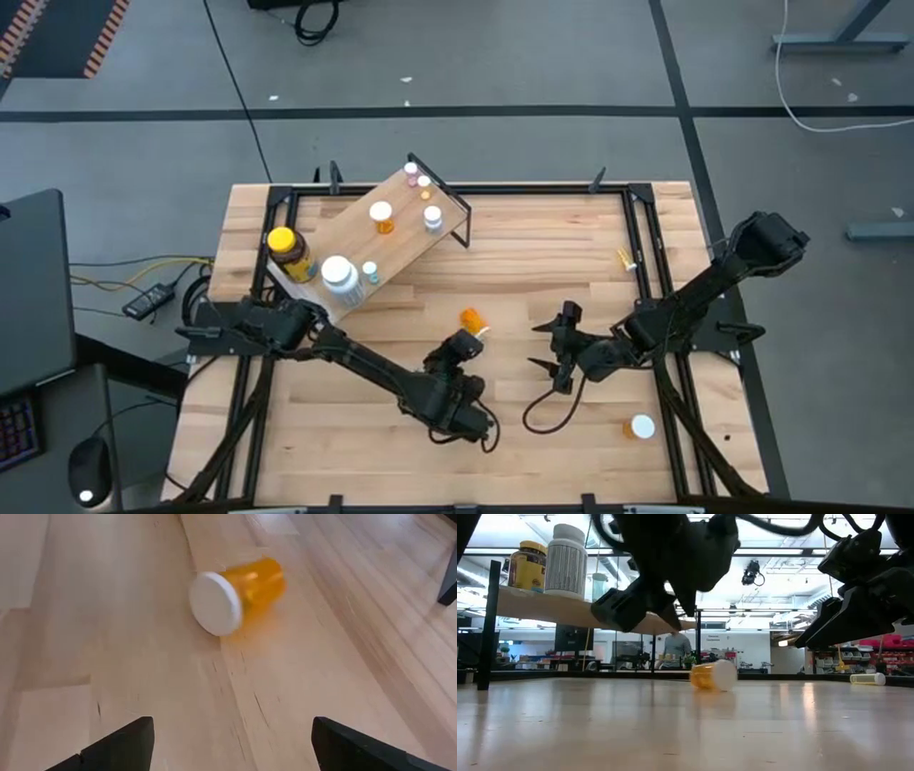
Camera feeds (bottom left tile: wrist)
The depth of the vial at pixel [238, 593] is 205 mm.
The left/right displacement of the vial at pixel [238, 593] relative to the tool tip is 10 mm to the right.
